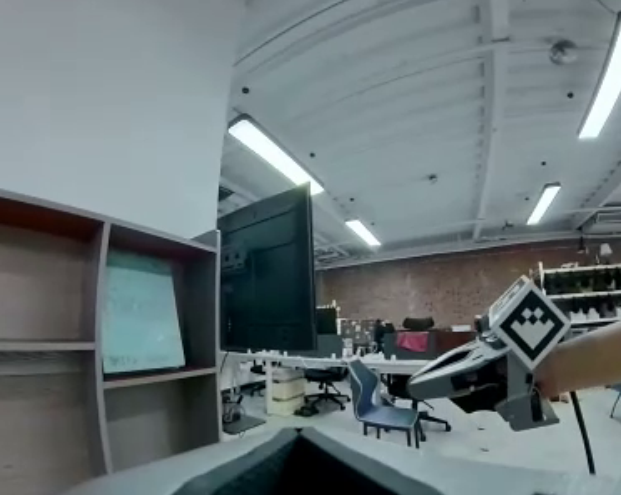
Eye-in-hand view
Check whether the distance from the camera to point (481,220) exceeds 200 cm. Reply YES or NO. YES
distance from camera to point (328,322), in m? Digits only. 2.600
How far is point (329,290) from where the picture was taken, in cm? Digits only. 517.5
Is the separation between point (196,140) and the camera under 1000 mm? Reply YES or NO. YES
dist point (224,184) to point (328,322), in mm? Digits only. 2051
